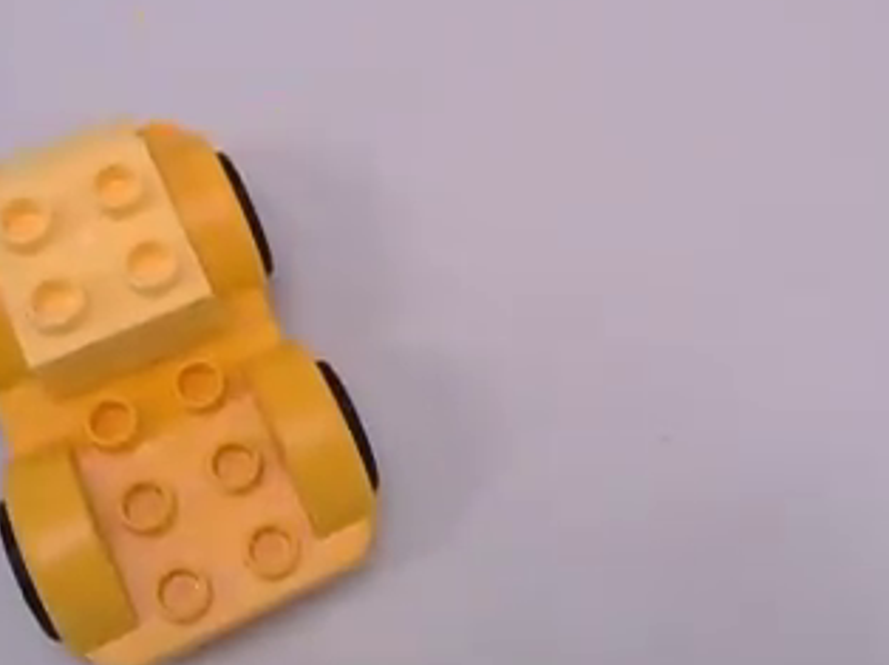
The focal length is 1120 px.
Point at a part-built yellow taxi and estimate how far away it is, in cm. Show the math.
Position in the image: (151, 425)
Edges: (31, 152), (245, 623)
Size in pixels = sqrt((245 - 31)^2 + (623 - 152)^2) = 517 px
Physical size ≈ 8.8 cm
Depth = focal length * physical size / size in pixels = 1120 * 8.8 / 517 = 19.1 cm
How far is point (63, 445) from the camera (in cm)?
18.5
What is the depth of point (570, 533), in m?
0.213
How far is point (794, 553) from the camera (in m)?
0.216
